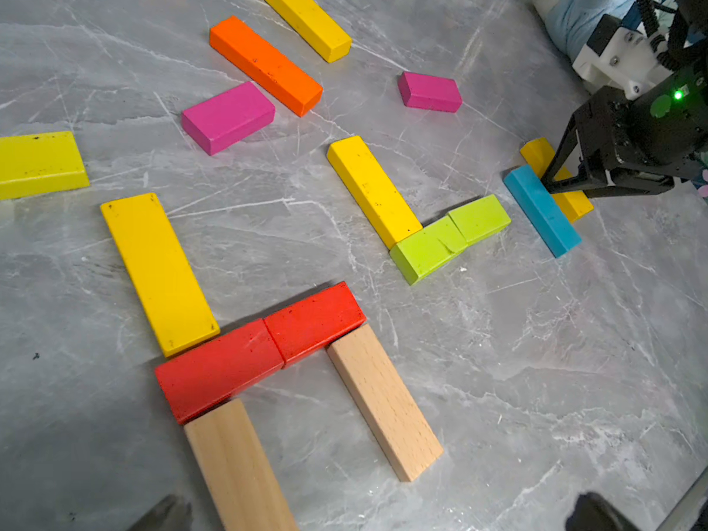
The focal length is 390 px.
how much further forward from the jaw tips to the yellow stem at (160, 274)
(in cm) 13.7 centimeters from the fingertips.
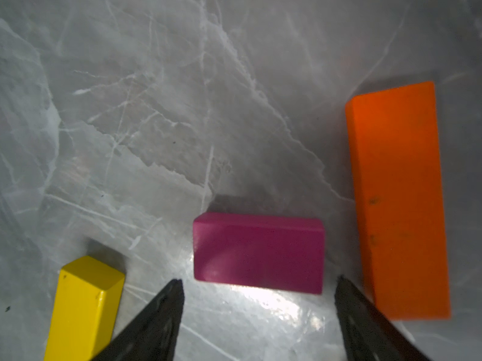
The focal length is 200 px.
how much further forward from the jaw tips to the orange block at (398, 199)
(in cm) 0.8 centimeters from the fingertips.
